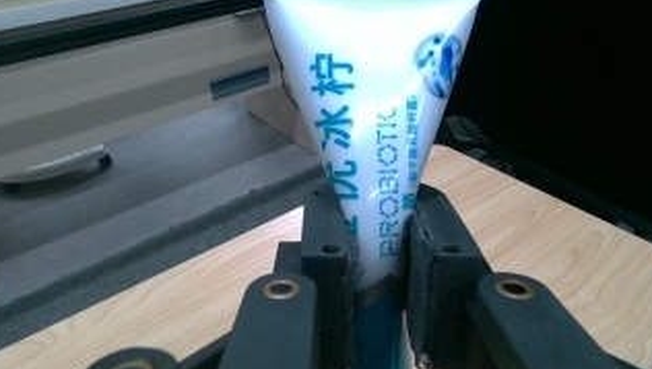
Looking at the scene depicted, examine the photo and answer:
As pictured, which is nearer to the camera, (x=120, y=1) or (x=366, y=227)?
(x=366, y=227)

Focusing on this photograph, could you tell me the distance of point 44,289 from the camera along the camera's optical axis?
1.26 meters

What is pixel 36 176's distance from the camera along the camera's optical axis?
1.62 m

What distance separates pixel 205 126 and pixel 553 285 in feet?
5.93

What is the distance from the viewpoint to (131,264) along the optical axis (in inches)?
52.02

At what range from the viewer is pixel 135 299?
1.382 feet

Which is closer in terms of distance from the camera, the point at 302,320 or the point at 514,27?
the point at 302,320

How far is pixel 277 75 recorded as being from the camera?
1506 mm

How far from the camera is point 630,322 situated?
361 millimetres

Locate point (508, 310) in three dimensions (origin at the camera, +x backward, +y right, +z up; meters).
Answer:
(-0.067, 0.027, -0.019)

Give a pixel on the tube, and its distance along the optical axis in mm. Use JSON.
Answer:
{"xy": [370, 102], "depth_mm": 83}

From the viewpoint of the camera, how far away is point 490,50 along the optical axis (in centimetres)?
87.0

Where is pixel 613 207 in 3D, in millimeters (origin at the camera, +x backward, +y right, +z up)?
(-771, 500, -39)

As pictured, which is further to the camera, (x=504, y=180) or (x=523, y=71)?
(x=523, y=71)

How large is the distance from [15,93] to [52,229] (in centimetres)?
55.2

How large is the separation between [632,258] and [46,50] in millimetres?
969

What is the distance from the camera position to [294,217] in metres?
0.51

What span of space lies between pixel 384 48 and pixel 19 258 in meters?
1.64
